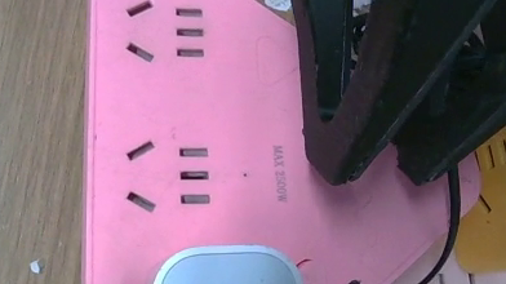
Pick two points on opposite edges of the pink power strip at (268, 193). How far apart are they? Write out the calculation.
Actual span ≈ 10.1 cm
Edge pixels: (86, 192), (446, 194)
Apparent span = √((446 - 86)² + (194 - 192)²) = 360 px
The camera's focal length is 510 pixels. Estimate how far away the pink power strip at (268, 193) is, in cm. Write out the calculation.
Distance = focal length · actual span / apparent span = 510 · 10.1 / 360 = 14.3 cm
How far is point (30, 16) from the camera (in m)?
0.193
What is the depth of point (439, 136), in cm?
12.4
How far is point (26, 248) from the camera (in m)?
0.171
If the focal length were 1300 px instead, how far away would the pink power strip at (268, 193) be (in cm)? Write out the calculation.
Distance = focal length · actual span / apparent span = 1300 · 10.1 / 360 = 36.5 cm
